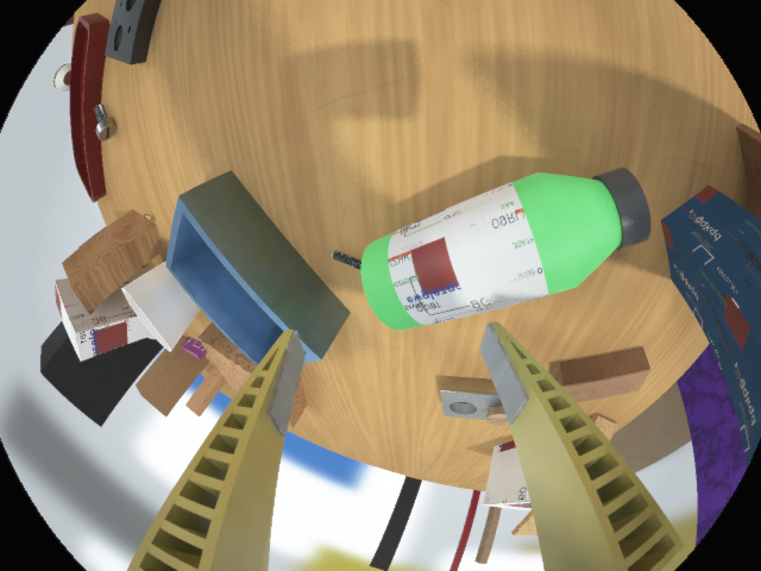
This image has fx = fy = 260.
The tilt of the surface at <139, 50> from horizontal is 89 degrees.
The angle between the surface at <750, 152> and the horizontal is 75 degrees.
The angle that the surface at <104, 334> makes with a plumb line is 0 degrees.
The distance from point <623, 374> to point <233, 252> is 264mm.
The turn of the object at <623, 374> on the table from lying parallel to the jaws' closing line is 26 degrees.
